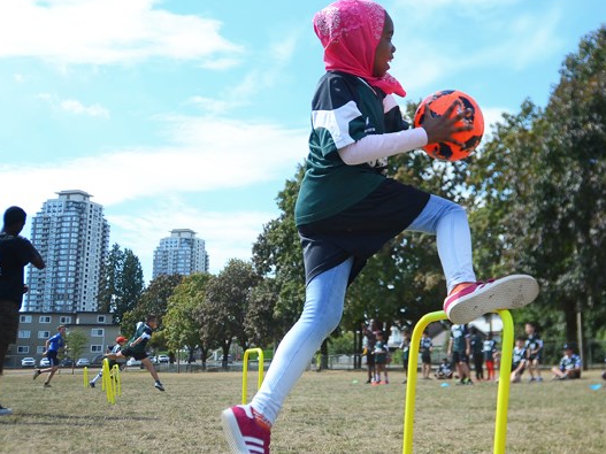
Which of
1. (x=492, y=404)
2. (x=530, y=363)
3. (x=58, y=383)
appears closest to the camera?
(x=58, y=383)

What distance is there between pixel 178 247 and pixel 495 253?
28.9 meters

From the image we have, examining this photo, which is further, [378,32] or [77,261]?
[77,261]

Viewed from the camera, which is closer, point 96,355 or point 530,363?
point 96,355

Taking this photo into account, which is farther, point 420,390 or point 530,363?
point 530,363

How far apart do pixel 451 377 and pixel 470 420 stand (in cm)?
1645

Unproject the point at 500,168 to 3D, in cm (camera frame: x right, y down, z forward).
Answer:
(926, -275, 3213)

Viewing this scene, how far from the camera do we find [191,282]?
480 cm

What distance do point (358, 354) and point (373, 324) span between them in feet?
5.89

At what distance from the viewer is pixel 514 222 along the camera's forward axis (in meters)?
27.4

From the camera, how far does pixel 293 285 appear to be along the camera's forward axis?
508 centimetres

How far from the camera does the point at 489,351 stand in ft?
74.5

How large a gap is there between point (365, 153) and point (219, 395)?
3.49 metres

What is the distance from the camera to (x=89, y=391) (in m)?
5.07

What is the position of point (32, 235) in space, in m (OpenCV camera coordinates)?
(-1.72, 0.05, 4.64)

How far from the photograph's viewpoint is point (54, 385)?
183 inches

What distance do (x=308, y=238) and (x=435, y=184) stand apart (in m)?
29.7

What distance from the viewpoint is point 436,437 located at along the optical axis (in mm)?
5838

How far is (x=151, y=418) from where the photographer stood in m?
5.13

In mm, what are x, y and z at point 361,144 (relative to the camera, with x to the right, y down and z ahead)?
(263, -371, 3120)

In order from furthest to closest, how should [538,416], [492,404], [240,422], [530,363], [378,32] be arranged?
[530,363], [492,404], [538,416], [378,32], [240,422]

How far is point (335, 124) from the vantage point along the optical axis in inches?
124

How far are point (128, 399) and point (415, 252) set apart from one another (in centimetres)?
2850
